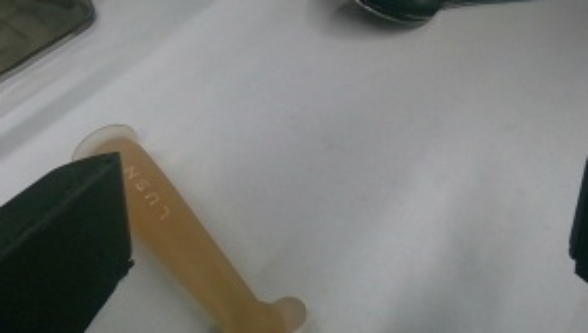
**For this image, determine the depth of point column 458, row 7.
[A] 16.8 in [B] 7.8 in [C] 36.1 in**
B

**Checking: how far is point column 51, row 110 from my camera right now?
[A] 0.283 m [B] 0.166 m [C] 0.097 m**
B

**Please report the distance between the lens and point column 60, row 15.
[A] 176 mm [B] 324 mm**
A

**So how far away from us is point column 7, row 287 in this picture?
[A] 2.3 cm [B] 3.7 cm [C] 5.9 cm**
C

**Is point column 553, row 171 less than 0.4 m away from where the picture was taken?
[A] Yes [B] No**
A

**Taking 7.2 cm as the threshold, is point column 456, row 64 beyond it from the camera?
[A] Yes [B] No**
A

